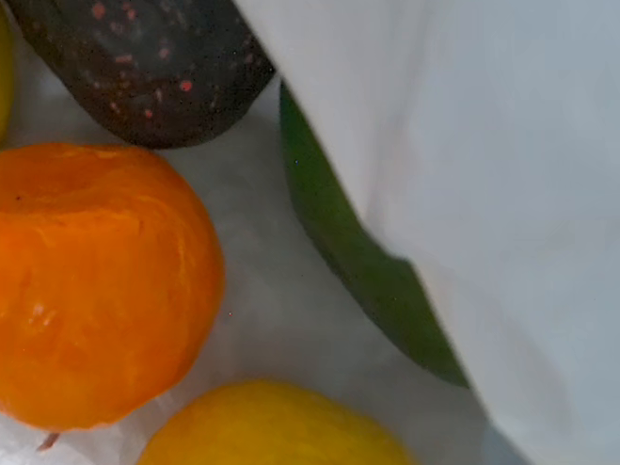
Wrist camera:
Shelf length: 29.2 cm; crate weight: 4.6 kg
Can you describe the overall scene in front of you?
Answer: I see a close-up of smooth, rounded, fruit-like things in various colours, resting on a pale surface. Several of them run past the edges of my view.
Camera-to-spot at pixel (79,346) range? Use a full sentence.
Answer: From the lens, the spot at pixel (79,346) is about 10.7 centimeters away.
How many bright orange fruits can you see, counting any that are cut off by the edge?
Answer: One
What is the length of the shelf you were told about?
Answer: 29.2 cm
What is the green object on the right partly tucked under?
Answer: A white sheet, like paper or cloth
